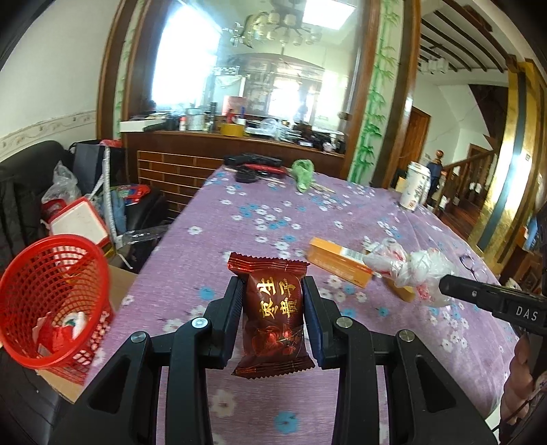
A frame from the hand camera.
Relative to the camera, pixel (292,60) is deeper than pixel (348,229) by 36.7cm.
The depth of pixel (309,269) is 31.5cm.
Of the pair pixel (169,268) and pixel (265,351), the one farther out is pixel (169,268).
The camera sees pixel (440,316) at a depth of 24.6cm.
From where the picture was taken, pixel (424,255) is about 14.9cm away.
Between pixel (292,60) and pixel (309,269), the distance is 104.8cm.
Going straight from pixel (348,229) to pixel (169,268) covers 37.3cm.
